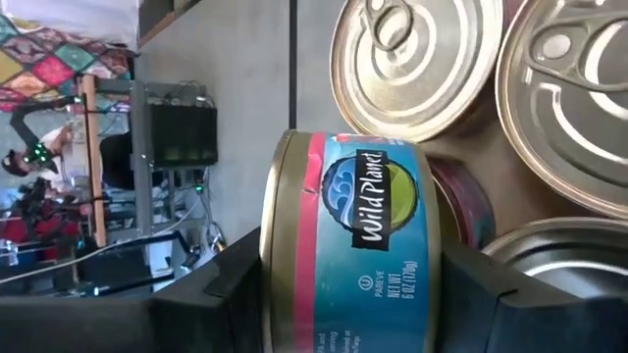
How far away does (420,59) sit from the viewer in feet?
0.45

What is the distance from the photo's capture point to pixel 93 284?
8.781 ft

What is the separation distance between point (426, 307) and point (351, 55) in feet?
0.43

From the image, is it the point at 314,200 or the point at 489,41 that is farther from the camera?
the point at 489,41

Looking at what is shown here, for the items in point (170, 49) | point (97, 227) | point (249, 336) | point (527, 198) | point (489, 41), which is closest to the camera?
point (249, 336)

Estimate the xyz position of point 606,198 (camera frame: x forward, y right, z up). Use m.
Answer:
(0.095, 0.088, -0.006)

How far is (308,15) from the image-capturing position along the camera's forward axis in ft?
5.31

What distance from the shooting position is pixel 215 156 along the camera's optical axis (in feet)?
8.42

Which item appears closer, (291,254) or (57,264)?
(291,254)

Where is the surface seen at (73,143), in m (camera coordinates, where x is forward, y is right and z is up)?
(2.440, -1.887, 0.279)

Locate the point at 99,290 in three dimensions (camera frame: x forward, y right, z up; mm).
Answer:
(2735, -1885, -968)

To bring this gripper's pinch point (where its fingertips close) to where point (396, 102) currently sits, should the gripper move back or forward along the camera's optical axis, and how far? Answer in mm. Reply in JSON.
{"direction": "forward", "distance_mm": 40}

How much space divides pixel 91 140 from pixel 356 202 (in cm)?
283.6

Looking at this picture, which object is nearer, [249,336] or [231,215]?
[249,336]

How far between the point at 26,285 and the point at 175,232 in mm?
1147

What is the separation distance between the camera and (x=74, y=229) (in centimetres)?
268.7

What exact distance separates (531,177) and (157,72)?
4195 millimetres

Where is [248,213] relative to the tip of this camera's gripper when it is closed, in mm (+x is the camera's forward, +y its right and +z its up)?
(2139, -487, -219)

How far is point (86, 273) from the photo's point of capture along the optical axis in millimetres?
2605

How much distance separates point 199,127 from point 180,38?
117.5cm

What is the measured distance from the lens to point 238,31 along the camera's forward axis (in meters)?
2.18

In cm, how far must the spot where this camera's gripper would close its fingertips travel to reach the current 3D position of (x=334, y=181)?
3.2

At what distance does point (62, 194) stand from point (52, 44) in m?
2.06

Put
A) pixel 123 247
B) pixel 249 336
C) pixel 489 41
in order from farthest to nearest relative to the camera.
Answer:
pixel 123 247 → pixel 489 41 → pixel 249 336

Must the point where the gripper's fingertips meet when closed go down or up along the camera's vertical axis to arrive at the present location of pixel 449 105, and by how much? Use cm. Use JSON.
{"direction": "up", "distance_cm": 4.9}

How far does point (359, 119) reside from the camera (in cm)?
16.5

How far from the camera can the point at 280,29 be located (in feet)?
5.95
